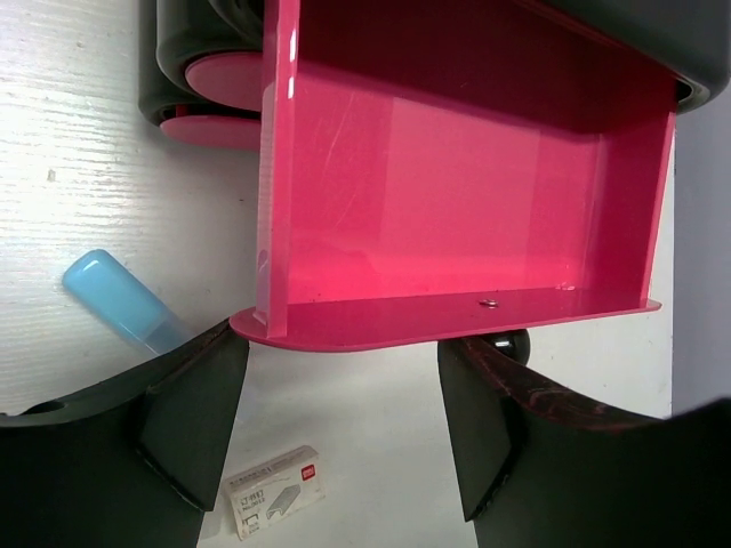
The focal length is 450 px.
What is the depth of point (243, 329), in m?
0.110
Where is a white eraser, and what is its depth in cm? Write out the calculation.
Location: (278, 488)
Endpoints: (233, 510), (320, 472)
Size in pixels = √((320 - 233)² + (510 - 472)²) = 95 px
Physical size ≈ 5.3 cm
Distance = focal length × physical size / size in pixels = 450 × 5.3 / 95 = 25.1 cm
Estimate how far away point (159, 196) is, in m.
0.230
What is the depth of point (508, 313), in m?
0.147
